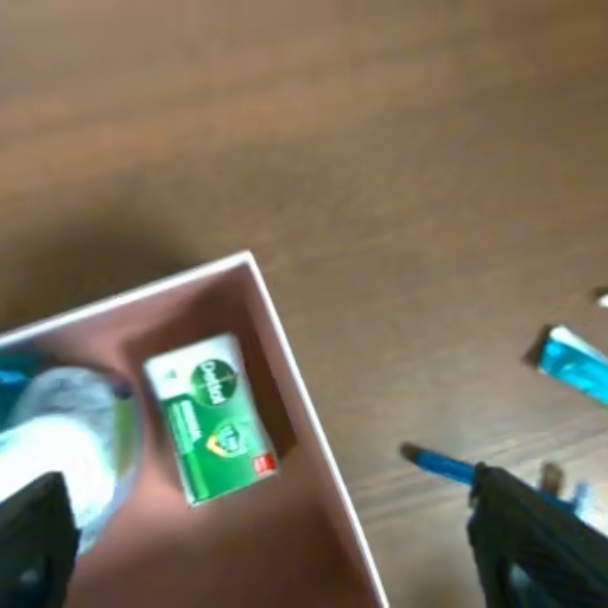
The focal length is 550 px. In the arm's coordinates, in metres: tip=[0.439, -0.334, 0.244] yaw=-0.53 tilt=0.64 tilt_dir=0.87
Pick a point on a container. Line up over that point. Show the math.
Container: at (294, 389)
Going straight down, the gripper lands at: (227, 432)
Error right in the image ≈ 0.032 m
Error up in the image ≈ 0.024 m
Image right, in the arm's axes = (cos(yaw), sin(yaw)) = (cos(-0.53), sin(-0.53)) = (0.863, -0.506)
Image up, in the arm's axes = (-sin(yaw), cos(yaw)) = (0.506, 0.863)
Move = error right · image right + error up · image up = 0.032 · (0.863, -0.506) + 0.024 · (0.506, 0.863) = (0.040, 0.005) m
New position = tip + move = (0.439, -0.334) + (0.040, 0.005) = (0.479, -0.329) m
Distance to move = √(0.040² + 0.005²) = 0.040 m
Lined up before the move (within 0.02 m)? 0.040 ≥ 0.02, so no
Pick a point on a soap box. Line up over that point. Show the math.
Soap box: at (215, 421)
Going straight down, the gripper lands at: (227, 432)
Error right in the image ≈ -0.007 m
Error up in the image ≈ 0.006 m
Image right, in the arm's axes = (cos(yaw), sin(yaw)) = (cos(-0.53), sin(-0.53)) = (0.863, -0.506)
Image up, in the arm's axes = (-sin(yaw), cos(yaw)) = (0.506, 0.863)
Move = error right · image right + error up · image up = -0.007 · (0.863, -0.506) + 0.006 · (0.506, 0.863) = (-0.003, 0.009) m
New position = tip + move = (0.439, -0.334) + (-0.003, 0.009) = (0.436, -0.325) m
Distance to move = √((-0.003)² + 0.009²) = 0.009 m
Lined up before the move (within 0.02 m)? 0.009 < 0.02, so yes
